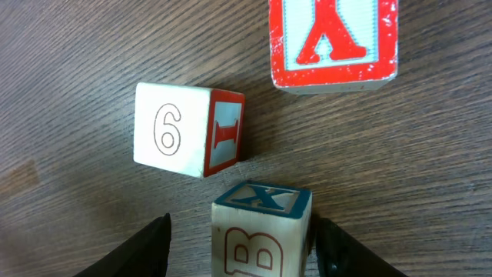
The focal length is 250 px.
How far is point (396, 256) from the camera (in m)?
0.089
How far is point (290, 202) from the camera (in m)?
0.085
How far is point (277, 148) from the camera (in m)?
0.102
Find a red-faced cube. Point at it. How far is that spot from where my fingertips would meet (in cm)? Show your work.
Where the fingertips would meet: pixel (243, 229), depth ≈ 9.5 cm
Red-faced cube: pixel (334, 35), depth ≈ 6.3 cm
Ahead = object depth - fingertip depth = 6.3 - 9.5 = -3.2 cm
Right of the fingertips ≈ 2.3 cm
Down from the fingertips ≈ -6.1 cm
Straight-line distance = √(ahead² + right² + down²) = √((-3.2)² + 2.3² + (-6.1)²) = 7.3 cm
